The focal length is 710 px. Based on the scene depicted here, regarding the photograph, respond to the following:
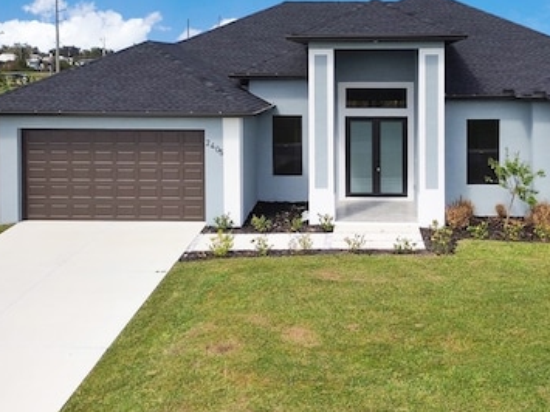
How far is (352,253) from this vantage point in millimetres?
13687

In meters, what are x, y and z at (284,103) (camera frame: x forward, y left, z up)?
(18.73, -0.26, 2.68)

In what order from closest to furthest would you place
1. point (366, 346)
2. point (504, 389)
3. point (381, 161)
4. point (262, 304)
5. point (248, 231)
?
point (504, 389) < point (366, 346) < point (262, 304) < point (248, 231) < point (381, 161)

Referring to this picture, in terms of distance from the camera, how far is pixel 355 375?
309 inches

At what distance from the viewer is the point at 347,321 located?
31.5 feet

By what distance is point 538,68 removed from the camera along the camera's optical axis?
59.2 ft

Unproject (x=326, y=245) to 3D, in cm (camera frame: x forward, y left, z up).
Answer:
(1437, -104, -80)

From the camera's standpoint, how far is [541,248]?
13703 mm

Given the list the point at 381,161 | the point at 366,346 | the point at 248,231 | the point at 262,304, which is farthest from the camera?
the point at 381,161

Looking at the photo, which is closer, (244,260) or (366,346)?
(366,346)

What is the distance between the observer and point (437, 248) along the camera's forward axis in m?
13.8

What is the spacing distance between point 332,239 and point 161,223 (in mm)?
4223

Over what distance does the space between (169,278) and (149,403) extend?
4899 millimetres

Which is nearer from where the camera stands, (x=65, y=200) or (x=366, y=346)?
(x=366, y=346)

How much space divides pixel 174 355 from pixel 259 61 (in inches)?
487

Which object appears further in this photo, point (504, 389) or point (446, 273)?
point (446, 273)

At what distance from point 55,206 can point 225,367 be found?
1031cm

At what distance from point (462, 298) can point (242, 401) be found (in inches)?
175

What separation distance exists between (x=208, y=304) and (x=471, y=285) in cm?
414

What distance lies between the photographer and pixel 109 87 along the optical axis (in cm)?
1774

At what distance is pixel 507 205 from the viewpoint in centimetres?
1723

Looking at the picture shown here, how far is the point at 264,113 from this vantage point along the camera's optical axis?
18.6 meters

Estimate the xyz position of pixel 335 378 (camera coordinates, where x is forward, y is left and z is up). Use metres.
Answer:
(7.78, -0.66, -1.90)
